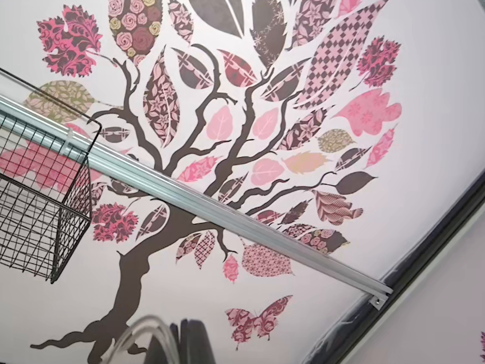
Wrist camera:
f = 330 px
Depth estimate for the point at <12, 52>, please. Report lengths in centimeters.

Maybe 34.8 centimeters.

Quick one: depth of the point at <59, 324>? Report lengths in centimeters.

The depth is 58.1 centimeters.

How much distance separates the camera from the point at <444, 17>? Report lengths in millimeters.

About 643 millimeters from the camera.

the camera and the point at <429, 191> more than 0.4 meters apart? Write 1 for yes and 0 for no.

1

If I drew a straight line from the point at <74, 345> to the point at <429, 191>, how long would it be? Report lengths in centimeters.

About 85.1 centimeters, straight-line.

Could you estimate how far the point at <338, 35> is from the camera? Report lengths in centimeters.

It's roughly 56.5 centimeters from the lens.

